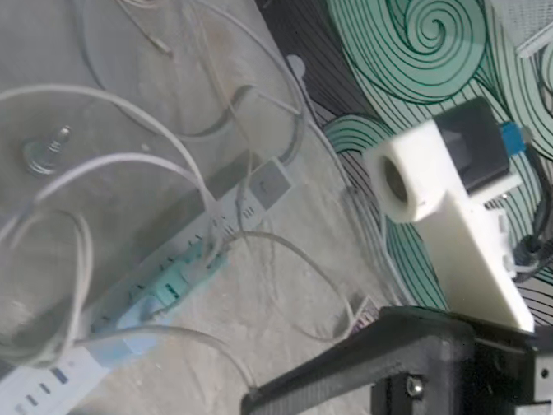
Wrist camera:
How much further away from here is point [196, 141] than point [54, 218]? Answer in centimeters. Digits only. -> 15.3
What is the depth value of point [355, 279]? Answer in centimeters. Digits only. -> 71.3
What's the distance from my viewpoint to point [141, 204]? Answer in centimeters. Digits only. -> 53.6
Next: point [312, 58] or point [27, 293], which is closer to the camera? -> point [27, 293]
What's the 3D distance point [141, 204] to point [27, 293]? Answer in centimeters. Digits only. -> 13.9
